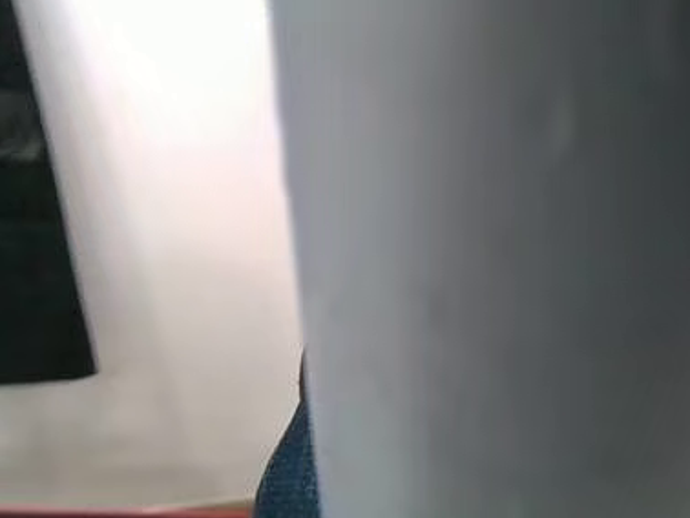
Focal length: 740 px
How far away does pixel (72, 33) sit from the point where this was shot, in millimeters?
Close to 542 mm.
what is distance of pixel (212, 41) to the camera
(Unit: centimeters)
Roughly 56.3 cm from the viewpoint.
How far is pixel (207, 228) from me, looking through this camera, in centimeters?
Somewhere near 66.6 cm.
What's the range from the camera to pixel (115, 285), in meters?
0.685 m from the camera.
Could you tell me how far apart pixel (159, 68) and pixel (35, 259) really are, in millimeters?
Somewhere around 193 mm.
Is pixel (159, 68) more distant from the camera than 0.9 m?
no
